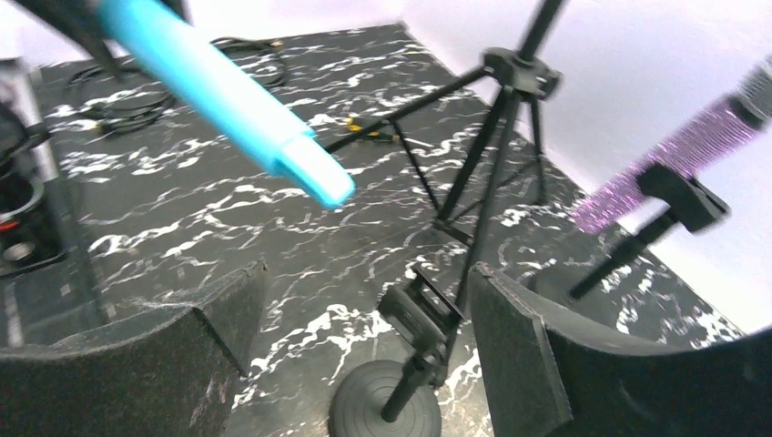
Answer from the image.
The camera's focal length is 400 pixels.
[request] To get the purple glitter microphone centred in the shot as soon as possible, should the camera turn right or left?
[A] left
[B] right
[reply] [B] right
[request] Is it true that the purple glitter microphone is anywhere but the left half of the image?
[A] yes
[B] no
[reply] [A] yes
